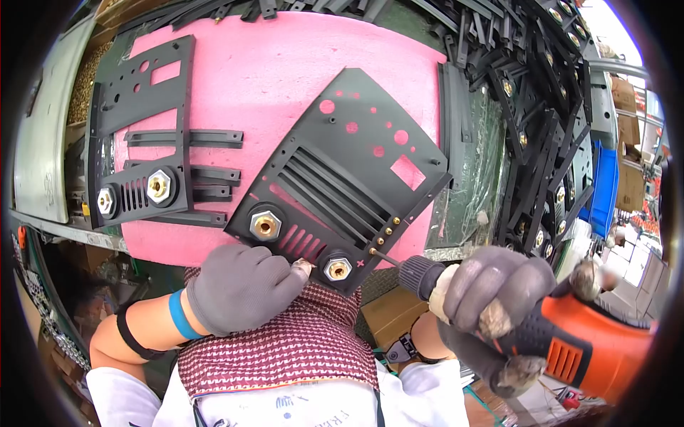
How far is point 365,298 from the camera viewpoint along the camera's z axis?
1.406ft

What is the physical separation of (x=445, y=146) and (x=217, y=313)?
0.295m

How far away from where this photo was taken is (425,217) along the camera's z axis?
0.254m

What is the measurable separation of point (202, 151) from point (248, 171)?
5.2 centimetres

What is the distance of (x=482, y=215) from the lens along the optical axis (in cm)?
28.0

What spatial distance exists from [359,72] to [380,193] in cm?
11.9

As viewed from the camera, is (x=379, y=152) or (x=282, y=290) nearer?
(x=282, y=290)

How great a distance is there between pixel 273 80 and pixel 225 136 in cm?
6.9

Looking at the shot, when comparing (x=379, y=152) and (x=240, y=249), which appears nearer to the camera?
(x=240, y=249)

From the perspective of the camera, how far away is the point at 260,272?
15.8 cm

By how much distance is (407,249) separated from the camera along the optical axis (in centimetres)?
26.2

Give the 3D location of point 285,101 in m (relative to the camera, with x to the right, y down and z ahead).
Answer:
(-0.053, -0.104, 0.181)

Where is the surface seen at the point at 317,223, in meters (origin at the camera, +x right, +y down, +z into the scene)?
(-0.024, 0.011, 0.213)

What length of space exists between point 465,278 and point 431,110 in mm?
190

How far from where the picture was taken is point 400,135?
0.193m

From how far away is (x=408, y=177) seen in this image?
0.234m

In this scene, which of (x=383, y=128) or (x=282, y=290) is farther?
(x=383, y=128)

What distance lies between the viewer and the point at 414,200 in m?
0.228

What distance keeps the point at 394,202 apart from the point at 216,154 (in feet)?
0.611

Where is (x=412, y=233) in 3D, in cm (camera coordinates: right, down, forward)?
(8.6, 2.5, 25.6)

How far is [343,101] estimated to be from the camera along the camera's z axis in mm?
172
